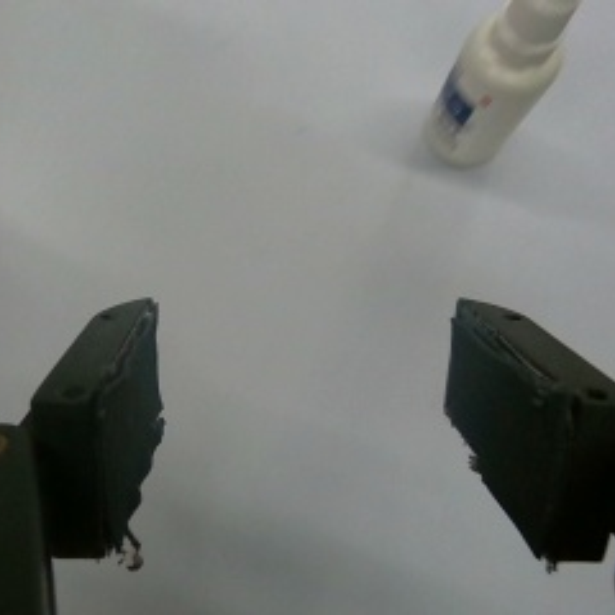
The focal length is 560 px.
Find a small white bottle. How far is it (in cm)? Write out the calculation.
Position in the image: (498, 85)
Opposite edges: (458, 54), (541, 95)
Apparent size = √((541 − 458)² + (95 − 54)²) = 93 px
Physical size ≈ 2.9 cm
Distance from the camera = focal length × physical size / apparent size = 560 × 2.9 / 93 = 17.5 cm
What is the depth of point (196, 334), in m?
0.207
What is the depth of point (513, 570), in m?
0.187
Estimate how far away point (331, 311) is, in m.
0.208
